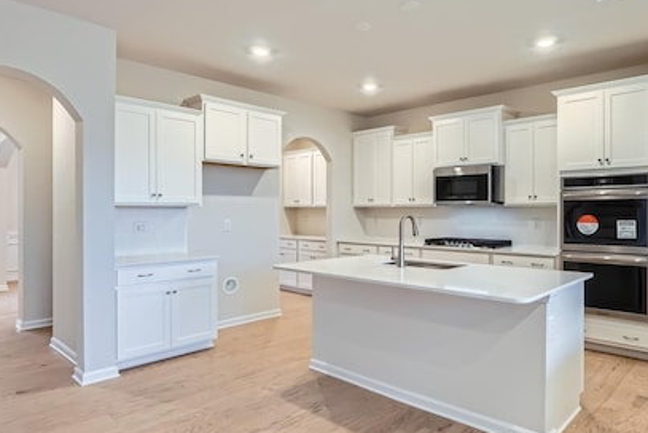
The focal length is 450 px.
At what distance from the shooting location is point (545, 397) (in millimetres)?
2317

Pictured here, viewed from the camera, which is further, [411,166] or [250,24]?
[411,166]

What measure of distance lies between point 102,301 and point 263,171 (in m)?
2.38

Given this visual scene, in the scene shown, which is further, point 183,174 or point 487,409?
point 183,174

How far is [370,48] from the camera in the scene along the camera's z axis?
3952 mm

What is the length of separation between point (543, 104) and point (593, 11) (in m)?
1.92

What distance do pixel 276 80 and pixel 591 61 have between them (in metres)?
3.17

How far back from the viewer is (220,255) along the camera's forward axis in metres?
5.15

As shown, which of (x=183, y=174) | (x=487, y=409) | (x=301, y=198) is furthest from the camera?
(x=301, y=198)

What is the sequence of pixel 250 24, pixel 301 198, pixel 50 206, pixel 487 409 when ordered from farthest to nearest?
pixel 301 198, pixel 50 206, pixel 250 24, pixel 487 409

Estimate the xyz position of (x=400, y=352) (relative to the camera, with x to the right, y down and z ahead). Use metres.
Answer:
(0.53, 0.92, 3.03)

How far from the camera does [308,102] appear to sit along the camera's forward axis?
19.6ft

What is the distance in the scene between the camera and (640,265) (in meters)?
3.55

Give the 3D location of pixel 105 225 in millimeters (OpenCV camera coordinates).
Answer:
(-1650, 67, 3699)

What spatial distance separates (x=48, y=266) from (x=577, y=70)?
19.7ft

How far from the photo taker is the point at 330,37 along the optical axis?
12.3ft

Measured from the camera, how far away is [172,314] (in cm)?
410

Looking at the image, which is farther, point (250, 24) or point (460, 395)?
point (250, 24)

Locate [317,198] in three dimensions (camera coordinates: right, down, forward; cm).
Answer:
(-7, -28, 704)

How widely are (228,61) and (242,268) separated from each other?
2244mm

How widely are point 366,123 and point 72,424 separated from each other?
5.14m

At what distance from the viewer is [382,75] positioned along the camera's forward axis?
15.5 feet

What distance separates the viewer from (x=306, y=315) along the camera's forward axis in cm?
560
